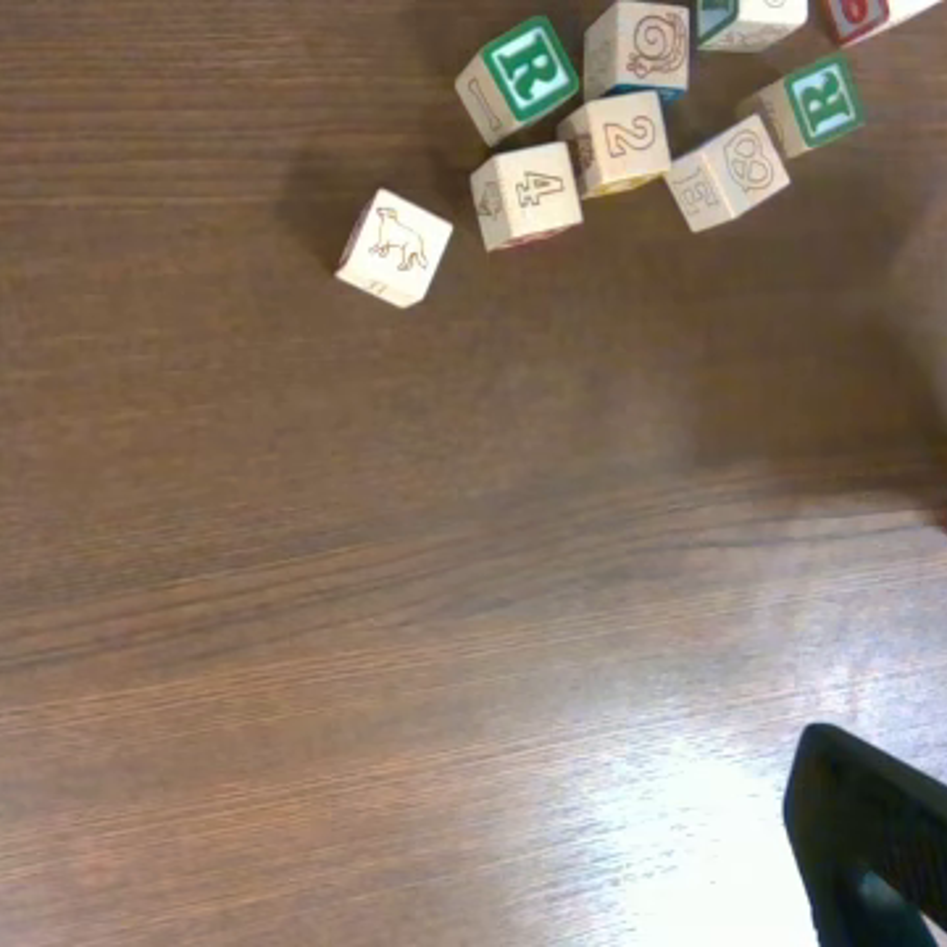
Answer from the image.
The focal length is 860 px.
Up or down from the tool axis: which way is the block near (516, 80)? up
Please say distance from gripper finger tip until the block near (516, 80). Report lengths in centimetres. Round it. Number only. 28
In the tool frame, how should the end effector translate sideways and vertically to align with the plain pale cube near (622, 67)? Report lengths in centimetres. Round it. 9 to the right, 7 up
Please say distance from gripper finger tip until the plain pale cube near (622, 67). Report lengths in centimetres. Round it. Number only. 30
